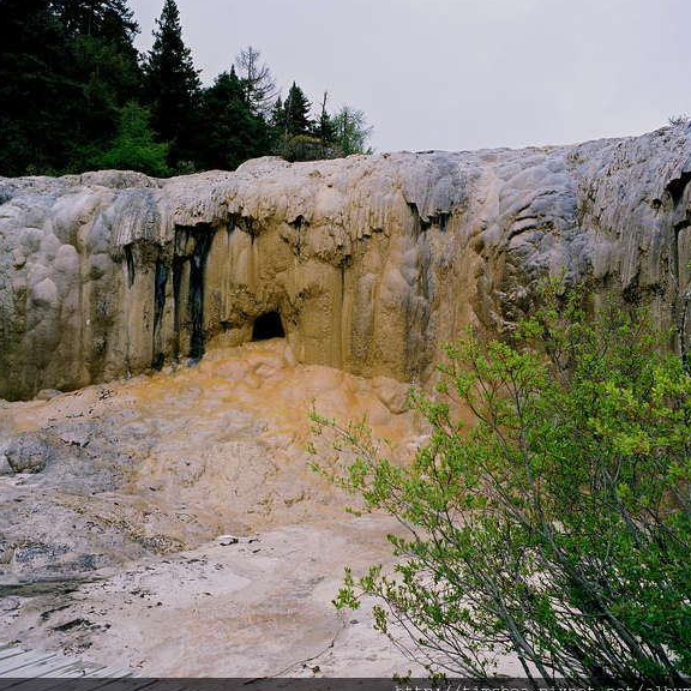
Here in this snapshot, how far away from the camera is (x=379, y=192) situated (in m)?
8.89

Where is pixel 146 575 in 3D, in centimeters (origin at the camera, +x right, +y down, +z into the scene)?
(-168, 195, 494)

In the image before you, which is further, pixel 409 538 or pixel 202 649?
pixel 409 538

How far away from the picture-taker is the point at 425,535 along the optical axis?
5.94 metres

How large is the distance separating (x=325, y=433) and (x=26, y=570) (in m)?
4.33

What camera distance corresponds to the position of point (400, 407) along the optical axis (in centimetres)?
867

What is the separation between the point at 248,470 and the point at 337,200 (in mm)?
4357

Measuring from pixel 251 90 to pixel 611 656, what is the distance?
95.2ft

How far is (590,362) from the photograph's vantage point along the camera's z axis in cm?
273

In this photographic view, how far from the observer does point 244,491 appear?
23.7ft

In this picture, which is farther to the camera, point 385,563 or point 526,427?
point 385,563

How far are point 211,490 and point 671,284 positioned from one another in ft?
18.5

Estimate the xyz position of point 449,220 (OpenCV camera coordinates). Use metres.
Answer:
(1.52, -1.84, 8.52)

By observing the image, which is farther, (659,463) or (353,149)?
(353,149)

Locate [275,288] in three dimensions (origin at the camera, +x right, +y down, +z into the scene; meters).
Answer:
(-1.16, -0.94, 9.63)

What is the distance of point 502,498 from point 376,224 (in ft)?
21.8

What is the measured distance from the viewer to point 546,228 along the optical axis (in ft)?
24.1

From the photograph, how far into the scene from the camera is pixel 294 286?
9.45 meters

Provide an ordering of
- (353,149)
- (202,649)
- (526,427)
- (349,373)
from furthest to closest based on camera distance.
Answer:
(353,149) → (349,373) → (202,649) → (526,427)

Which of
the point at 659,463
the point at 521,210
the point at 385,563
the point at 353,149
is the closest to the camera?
the point at 659,463

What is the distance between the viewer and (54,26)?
54.9ft

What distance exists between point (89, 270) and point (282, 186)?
3.48 metres

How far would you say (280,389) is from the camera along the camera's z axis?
29.9ft
